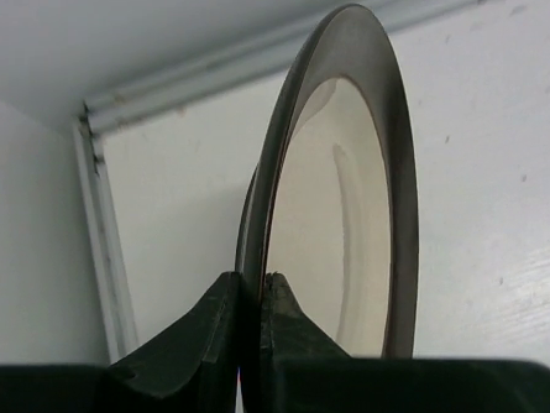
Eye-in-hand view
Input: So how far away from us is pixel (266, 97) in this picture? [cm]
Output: 46.7
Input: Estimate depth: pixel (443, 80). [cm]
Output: 43.3
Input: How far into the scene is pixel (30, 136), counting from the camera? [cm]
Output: 57.1
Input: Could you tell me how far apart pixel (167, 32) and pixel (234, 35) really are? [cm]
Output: 6.9
